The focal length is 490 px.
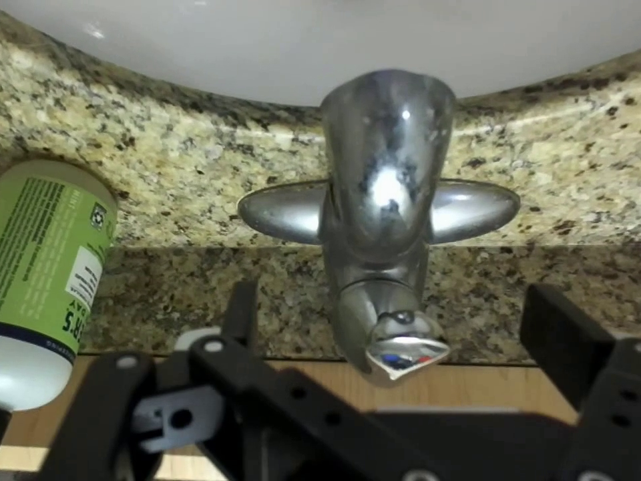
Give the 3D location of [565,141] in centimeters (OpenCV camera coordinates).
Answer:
(11.9, -4.8, 24.4)

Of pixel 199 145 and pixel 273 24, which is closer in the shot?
pixel 273 24

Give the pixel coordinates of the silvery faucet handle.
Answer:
(406, 352)

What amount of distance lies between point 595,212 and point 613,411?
0.234 m

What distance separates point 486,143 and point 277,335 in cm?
16.4

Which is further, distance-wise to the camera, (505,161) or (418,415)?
(505,161)

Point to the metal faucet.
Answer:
(388, 167)

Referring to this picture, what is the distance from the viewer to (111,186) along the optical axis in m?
0.289

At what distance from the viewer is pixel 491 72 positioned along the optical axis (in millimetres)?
230

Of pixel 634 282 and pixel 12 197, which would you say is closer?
pixel 12 197

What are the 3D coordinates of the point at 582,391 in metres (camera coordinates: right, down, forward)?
(0.069, 0.040, 0.131)

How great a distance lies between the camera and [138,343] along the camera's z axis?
12.21 inches

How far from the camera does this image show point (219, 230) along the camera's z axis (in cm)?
32.4

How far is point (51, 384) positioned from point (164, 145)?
0.436 ft

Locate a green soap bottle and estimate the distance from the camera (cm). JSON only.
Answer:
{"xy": [27, 267], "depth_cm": 23.5}

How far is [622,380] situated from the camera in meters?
0.098

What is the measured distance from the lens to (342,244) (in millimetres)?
247

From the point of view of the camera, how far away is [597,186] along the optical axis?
0.892ft

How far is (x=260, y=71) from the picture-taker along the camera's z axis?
0.760 ft

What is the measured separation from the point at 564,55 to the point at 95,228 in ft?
0.825
